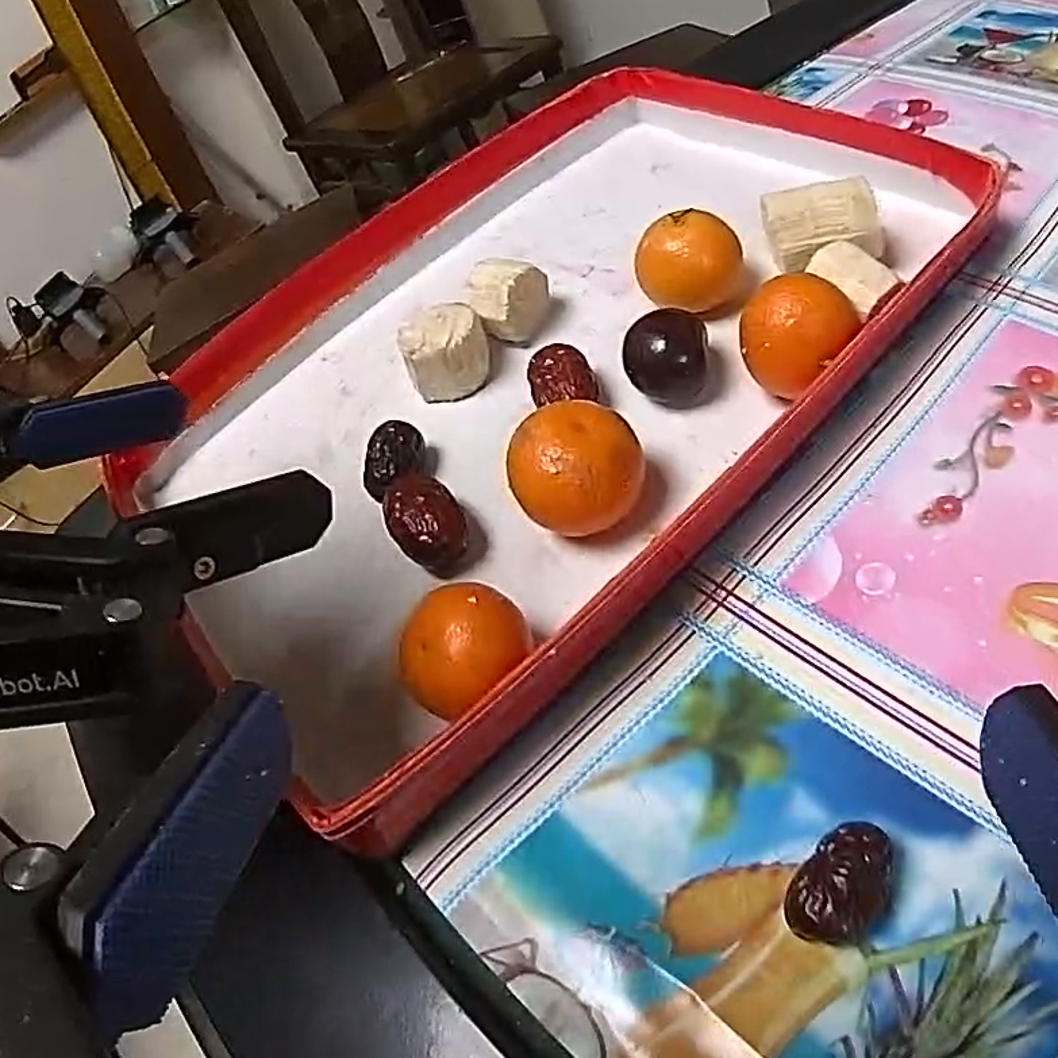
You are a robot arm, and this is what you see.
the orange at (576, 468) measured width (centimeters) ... 4
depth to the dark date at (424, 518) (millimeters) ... 227
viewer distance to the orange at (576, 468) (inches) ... 8
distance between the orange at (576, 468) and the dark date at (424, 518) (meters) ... 0.05
